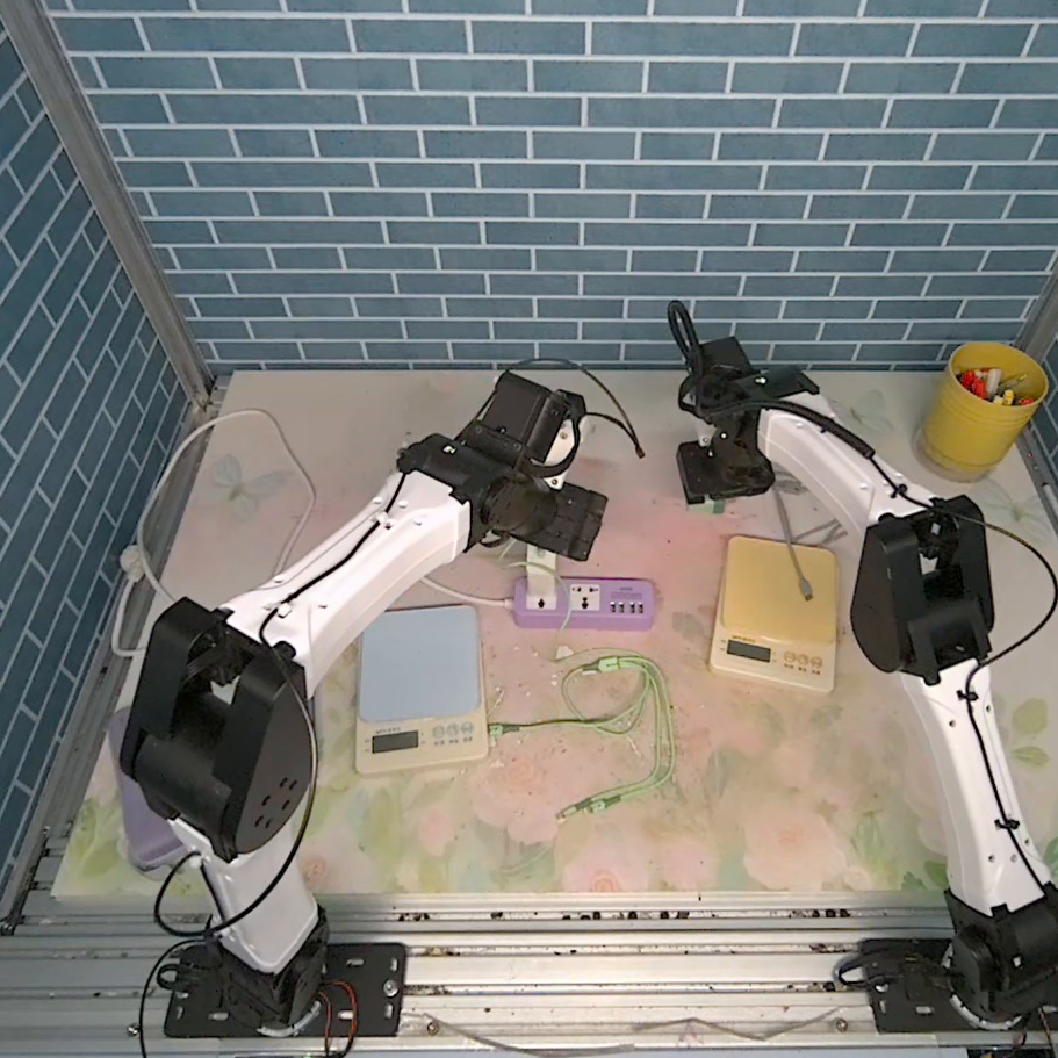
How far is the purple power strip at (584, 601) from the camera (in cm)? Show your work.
Real size ≈ 16.5 cm
Endpoints: (512, 601), (657, 601)
Size in the image = 657 − 512 = 145 px
Focal length ≈ 850 px
Distance from the camera = focal length × real size / size in the image = 850 × 16.5 / 145 = 96.7 cm
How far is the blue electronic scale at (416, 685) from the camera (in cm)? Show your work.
Real size ≈ 13.0 cm
Endpoints: (355, 685), (477, 685)
Size in the image = 477 − 355 = 122 px
Distance from the camera = focal length × real size / size in the image = 850 × 13.0 / 122 = 90.6 cm
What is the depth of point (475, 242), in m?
1.09
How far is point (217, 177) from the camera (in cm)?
101.5
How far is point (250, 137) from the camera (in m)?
0.98
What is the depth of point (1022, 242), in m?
1.10
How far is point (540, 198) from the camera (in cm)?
104.6
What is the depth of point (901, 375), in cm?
127.3
